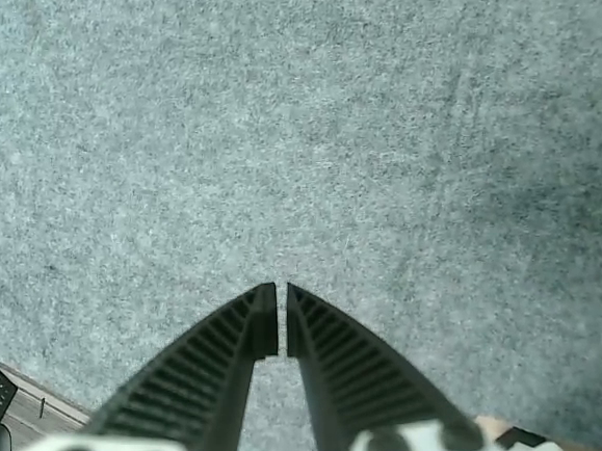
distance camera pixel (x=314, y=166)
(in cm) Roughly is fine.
Estimated at 25 centimeters.
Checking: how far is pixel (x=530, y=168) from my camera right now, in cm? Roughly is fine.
About 22 centimeters from the camera.
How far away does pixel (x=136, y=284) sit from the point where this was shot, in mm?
The camera is 284 millimeters from pixel (x=136, y=284).
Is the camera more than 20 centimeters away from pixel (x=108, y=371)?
Yes.
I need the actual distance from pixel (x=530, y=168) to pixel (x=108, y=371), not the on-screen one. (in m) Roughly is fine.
Estimated: 0.26 meters.
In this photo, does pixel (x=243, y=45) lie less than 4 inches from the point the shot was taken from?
No.
